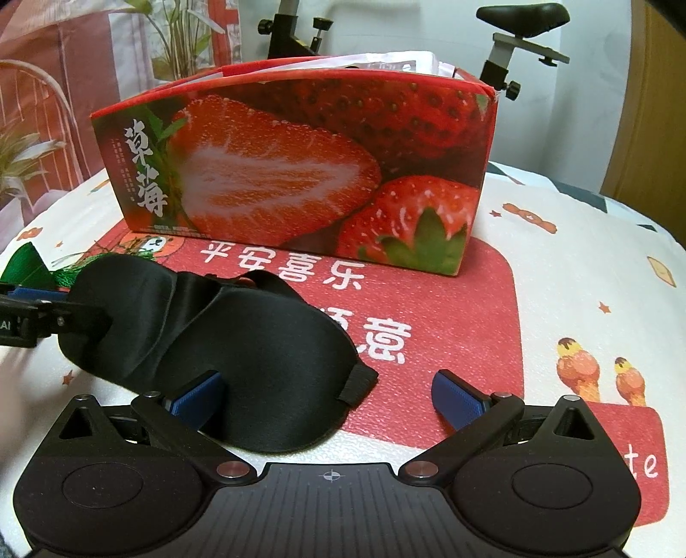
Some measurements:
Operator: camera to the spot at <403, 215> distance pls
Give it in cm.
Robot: 18.4 cm
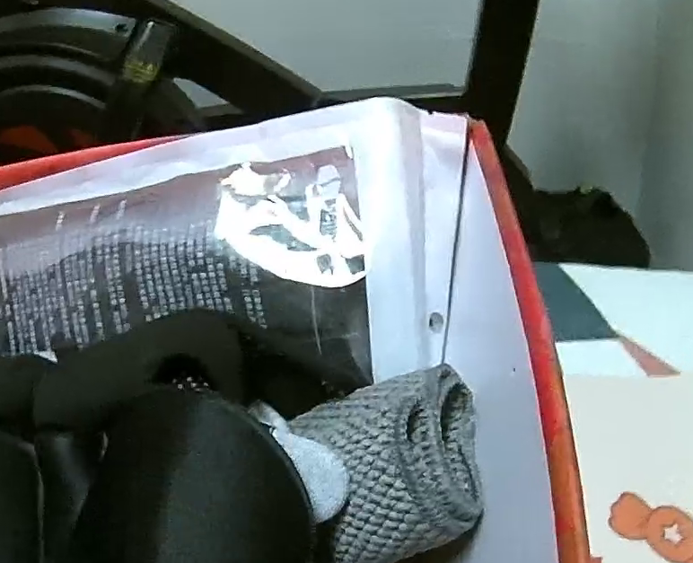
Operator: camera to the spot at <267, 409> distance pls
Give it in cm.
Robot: 19.6 cm
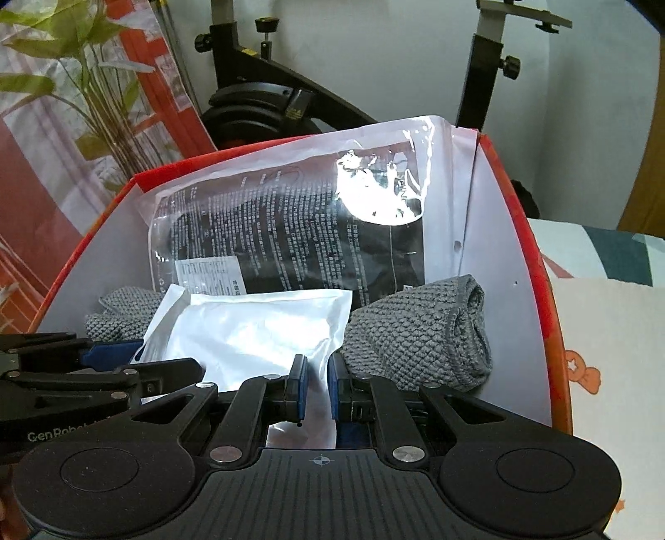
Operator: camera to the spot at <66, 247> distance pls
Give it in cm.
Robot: 38.3 cm
